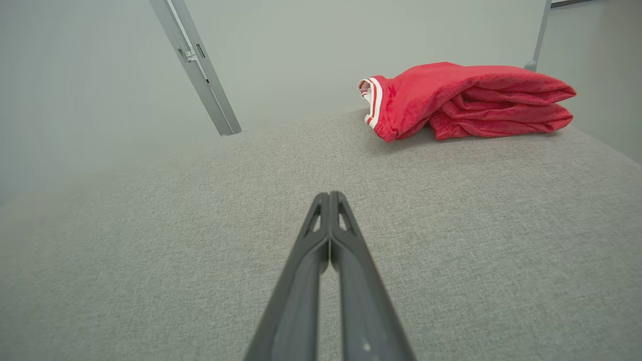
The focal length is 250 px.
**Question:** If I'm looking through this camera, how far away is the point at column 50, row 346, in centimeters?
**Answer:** 19.2 centimeters

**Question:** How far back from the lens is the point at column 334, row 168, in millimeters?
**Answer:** 292 millimeters

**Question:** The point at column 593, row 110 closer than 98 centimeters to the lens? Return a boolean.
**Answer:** false

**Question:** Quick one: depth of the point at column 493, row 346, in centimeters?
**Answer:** 14.1 centimeters

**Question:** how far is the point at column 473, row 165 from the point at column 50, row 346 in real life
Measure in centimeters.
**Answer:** 42.0 centimeters

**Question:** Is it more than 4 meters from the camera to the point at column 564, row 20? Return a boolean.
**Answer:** false

